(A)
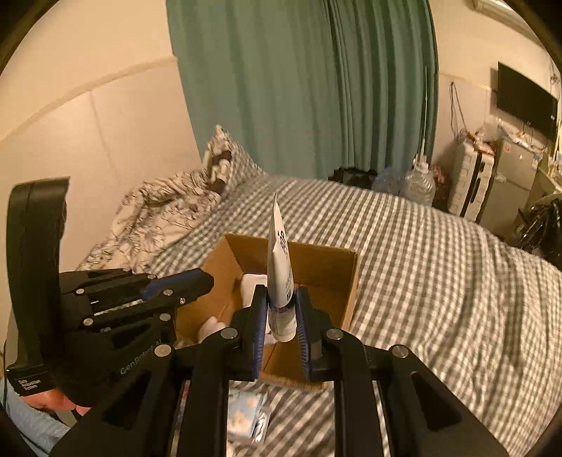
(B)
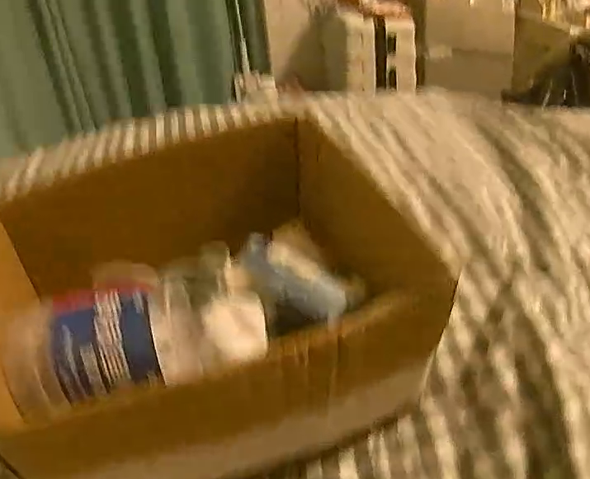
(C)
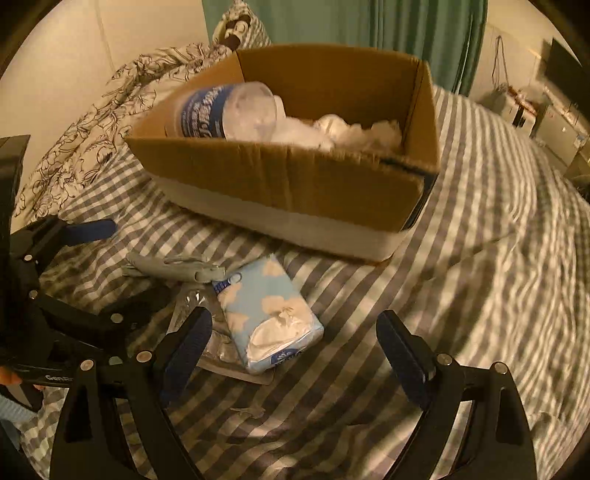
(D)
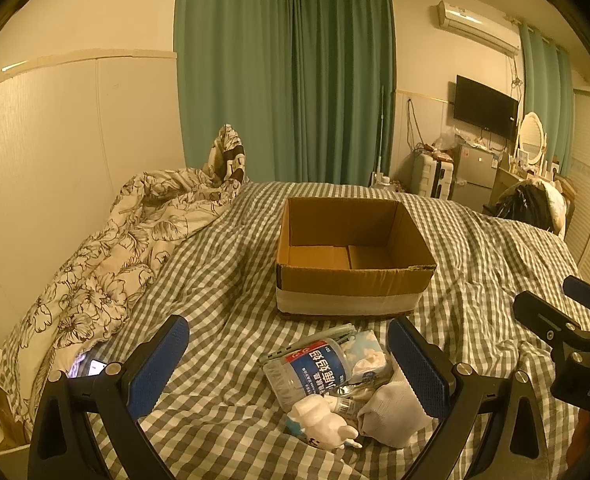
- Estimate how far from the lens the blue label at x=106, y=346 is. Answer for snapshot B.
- about 0.209m
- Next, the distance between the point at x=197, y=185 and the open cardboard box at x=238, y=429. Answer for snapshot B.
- about 0.191m
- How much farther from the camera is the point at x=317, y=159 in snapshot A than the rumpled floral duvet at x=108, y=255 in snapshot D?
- 1.295m
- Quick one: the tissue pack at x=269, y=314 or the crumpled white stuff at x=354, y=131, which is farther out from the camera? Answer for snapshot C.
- the crumpled white stuff
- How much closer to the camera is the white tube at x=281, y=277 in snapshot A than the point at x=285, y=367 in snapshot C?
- 0.024m
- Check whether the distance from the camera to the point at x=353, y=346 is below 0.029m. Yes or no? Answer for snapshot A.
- no
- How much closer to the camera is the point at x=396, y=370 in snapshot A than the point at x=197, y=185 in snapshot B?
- 0.295m
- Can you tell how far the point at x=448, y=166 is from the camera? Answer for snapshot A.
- about 1.466m
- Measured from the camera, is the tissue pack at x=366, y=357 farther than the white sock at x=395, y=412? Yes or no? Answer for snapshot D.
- yes
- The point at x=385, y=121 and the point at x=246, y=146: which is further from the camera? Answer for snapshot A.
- the point at x=385, y=121
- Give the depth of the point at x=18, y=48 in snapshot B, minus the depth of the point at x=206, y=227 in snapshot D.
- 1.099m
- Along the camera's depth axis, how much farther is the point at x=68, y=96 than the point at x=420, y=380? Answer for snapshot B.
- about 1.770m
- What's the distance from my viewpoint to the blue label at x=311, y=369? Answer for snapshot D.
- about 0.231m
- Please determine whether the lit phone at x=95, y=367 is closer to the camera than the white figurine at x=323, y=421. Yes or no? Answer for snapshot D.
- no
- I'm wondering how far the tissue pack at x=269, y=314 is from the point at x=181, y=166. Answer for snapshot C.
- about 0.110m
